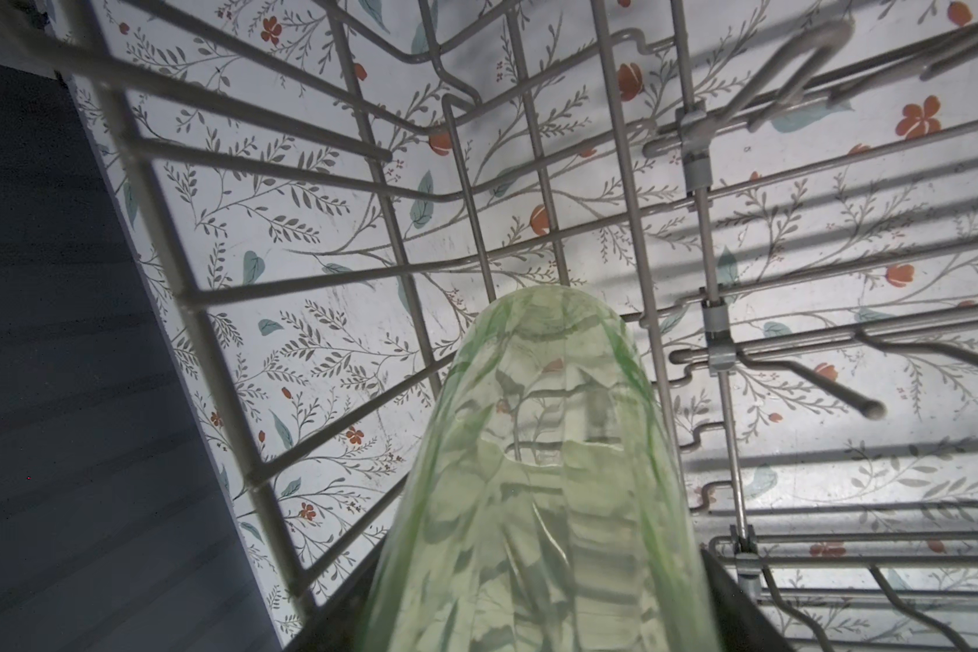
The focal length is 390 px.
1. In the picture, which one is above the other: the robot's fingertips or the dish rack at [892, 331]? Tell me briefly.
The dish rack at [892, 331] appears above the robot's fingertips in the picture.
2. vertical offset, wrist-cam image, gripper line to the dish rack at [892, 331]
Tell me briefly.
A correction of 1 cm up.
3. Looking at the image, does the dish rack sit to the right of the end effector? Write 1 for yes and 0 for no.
1
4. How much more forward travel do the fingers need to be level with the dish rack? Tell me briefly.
11 cm forward.
